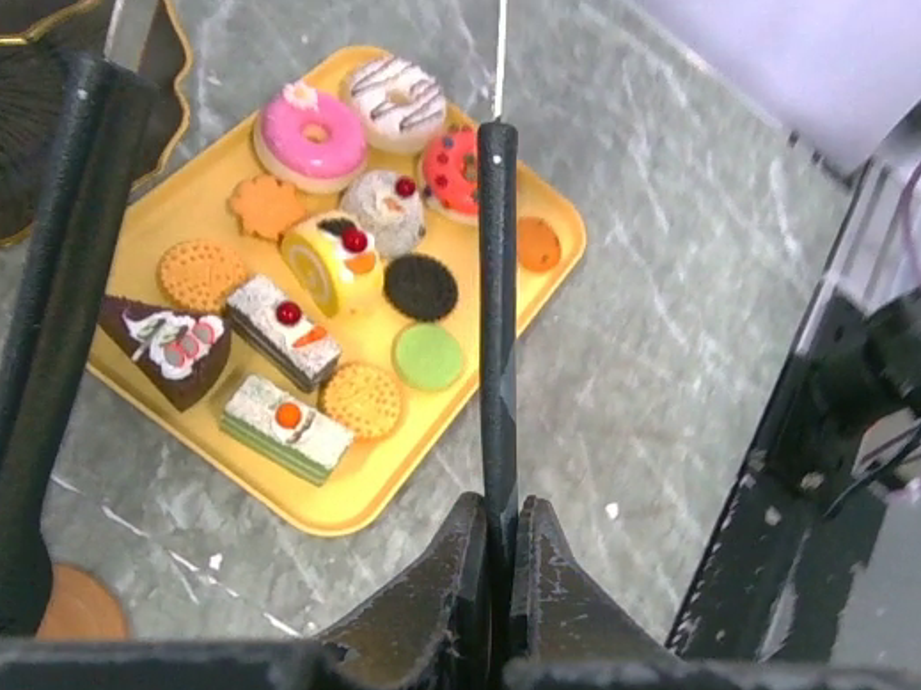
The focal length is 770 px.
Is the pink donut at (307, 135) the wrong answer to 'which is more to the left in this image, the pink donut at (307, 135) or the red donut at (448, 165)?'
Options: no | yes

no

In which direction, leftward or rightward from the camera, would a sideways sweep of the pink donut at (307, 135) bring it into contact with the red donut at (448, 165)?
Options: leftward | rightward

rightward

